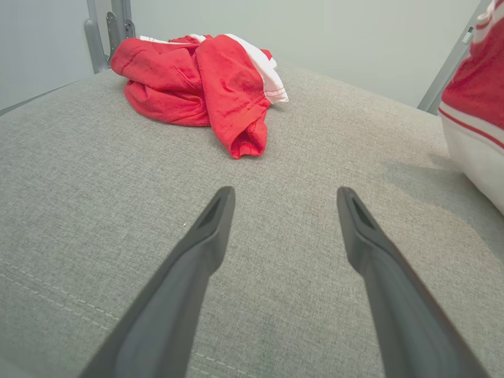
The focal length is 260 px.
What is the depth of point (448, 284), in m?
0.191
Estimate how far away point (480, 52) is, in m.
0.194
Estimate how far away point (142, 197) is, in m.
0.192
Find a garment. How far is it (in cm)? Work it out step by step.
Location: (204, 79)
Opposite edges: (121, 43), (265, 111)
Apparent span = √((265 - 121)² + (111 - 43)²) = 159 px
True span ≈ 15.7 cm
Distance from the camera = focal length · true span / apparent span = 260 · 15.7 / 159 = 25.7 cm
